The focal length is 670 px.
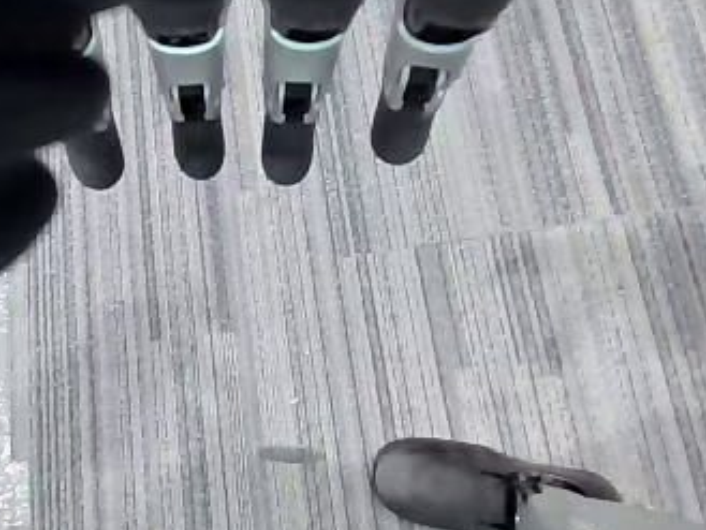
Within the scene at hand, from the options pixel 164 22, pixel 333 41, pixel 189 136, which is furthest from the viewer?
pixel 189 136

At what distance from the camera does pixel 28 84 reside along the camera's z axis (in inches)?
2.36

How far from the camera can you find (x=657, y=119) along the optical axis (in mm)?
659

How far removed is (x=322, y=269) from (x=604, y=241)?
0.239 m

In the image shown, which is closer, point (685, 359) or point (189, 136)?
point (189, 136)

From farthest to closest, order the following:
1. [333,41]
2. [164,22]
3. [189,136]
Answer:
[189,136] > [333,41] > [164,22]

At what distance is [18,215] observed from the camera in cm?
7.6

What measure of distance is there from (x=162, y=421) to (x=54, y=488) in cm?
12.0

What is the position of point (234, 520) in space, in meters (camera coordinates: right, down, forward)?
(-0.104, 0.223, 0.601)

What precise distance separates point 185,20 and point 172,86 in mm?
46

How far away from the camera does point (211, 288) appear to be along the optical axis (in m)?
0.614

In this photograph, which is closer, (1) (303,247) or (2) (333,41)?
(2) (333,41)

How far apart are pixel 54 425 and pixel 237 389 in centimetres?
17.9

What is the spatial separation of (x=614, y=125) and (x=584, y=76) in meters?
0.052

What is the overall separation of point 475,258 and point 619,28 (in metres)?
0.251

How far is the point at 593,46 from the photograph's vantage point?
66.5 centimetres

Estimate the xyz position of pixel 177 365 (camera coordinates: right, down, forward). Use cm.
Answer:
(-16.0, 9.4, 60.9)

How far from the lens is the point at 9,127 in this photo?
0.060 m

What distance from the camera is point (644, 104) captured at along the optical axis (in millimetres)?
660

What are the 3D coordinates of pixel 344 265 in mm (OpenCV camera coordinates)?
(-9, 0, 617)

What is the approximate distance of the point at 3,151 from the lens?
0.202 feet

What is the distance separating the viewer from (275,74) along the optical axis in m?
0.166
